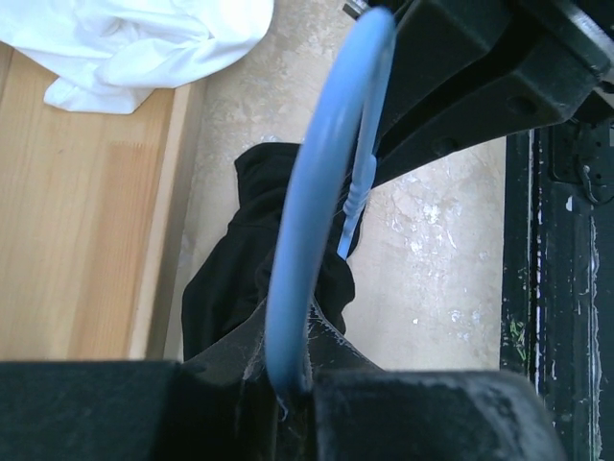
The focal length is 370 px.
**Question:** Does the wooden tray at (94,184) lie left or right of the jaws?
1: right 2: left
**Answer:** 2

**Question:** Is the black cloth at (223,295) leftwards compared to the claw?
1: Yes 2: No
**Answer:** 1

**Question:** How much approach distance remains between the fingertips and the wooden tray?
1: 17 in 2: 30 in 3: 9 in
**Answer:** 3

